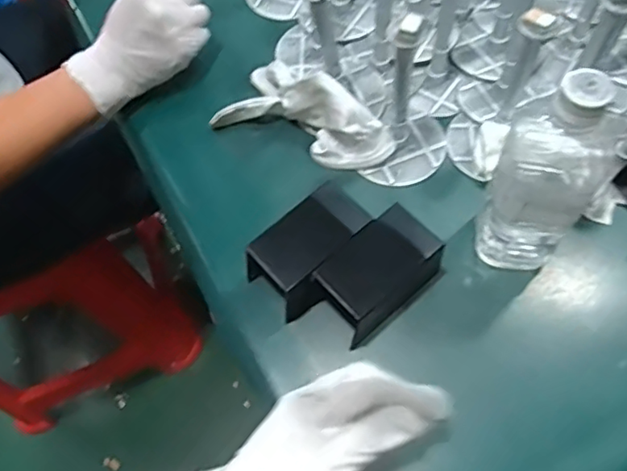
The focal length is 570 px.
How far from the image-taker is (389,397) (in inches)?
14.46

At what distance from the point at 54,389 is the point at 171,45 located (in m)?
0.785

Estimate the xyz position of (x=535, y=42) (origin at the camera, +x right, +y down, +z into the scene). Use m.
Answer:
(0.171, -0.148, 0.434)

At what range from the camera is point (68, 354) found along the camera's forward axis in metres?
1.296

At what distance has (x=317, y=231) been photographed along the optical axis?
1.508ft

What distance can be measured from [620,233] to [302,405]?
33.2 centimetres

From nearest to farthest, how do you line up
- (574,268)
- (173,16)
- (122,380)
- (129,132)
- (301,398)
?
(301,398) < (574,268) < (173,16) < (129,132) < (122,380)

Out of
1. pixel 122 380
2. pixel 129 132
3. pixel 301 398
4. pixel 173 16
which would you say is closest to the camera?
pixel 301 398

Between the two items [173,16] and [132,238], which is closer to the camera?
[173,16]

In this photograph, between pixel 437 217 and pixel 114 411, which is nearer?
pixel 437 217

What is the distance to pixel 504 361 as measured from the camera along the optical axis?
1.493 feet

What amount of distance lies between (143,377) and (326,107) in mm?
886

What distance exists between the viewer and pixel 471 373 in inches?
17.91

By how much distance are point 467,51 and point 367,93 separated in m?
0.119

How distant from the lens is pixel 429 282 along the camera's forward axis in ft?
1.609

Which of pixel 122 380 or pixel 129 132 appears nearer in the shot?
pixel 129 132

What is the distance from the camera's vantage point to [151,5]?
547 millimetres

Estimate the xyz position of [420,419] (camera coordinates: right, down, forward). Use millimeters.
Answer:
(70, 120, 366)

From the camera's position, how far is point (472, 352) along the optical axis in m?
0.463

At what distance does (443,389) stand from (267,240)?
0.186 meters

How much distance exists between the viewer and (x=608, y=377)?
43.7 cm

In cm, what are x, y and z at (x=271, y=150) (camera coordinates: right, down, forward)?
(-4.1, -8.5, 57.3)

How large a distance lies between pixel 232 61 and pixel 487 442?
458 mm
